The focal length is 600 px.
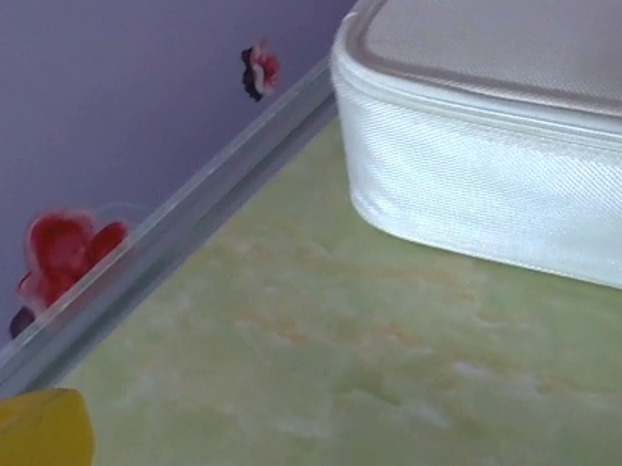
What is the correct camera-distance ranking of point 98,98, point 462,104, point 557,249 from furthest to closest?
1. point 98,98
2. point 557,249
3. point 462,104

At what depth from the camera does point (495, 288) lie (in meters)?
0.265

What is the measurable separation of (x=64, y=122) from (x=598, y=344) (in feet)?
0.908

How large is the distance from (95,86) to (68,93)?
0.016 meters

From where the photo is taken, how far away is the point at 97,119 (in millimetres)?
334

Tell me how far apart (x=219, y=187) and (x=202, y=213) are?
2.1 cm

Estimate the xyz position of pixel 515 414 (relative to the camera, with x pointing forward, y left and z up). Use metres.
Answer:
(0.226, -0.079, -0.070)

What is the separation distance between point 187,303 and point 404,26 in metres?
0.159

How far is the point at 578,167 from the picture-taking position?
0.686 feet

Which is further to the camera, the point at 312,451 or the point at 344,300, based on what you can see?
the point at 344,300

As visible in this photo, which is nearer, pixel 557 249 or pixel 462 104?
pixel 462 104

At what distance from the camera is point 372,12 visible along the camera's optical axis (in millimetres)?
261

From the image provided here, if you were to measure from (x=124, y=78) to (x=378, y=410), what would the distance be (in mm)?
224

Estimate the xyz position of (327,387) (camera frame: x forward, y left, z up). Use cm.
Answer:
(24.8, -0.7, -6.2)

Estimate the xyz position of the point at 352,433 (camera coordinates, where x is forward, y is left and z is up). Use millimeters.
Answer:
(234, -16, -76)

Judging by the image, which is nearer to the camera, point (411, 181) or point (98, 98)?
point (411, 181)

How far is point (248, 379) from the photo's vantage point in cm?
25.7

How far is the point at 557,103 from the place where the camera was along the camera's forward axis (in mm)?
200

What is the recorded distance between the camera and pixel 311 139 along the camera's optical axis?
37.4 centimetres

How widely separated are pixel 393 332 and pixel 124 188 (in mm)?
192

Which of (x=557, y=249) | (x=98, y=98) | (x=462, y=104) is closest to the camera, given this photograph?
(x=462, y=104)

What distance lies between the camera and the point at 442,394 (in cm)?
23.7

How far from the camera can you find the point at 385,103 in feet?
0.763
